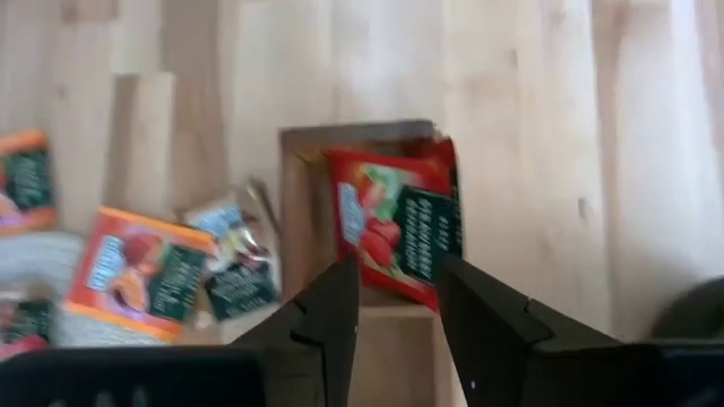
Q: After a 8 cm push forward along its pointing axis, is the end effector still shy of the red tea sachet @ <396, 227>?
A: No
